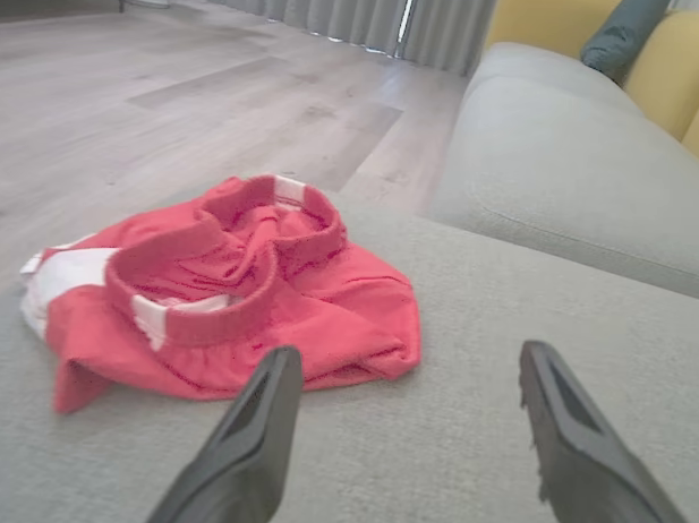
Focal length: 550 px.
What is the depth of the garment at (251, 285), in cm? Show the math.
Actual span ~ 20.0 cm
Edges: (21, 306), (398, 272)
Apparent span = sqrt((398 - 21)**2 + (306 - 272)**2) = 379 px
Distance from the camera = focal length * actual span / apparent span = 550 * 20.0 / 379 = 29.0 cm
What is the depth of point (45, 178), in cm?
114.5
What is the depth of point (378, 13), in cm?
351.7
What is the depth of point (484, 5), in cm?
343.1
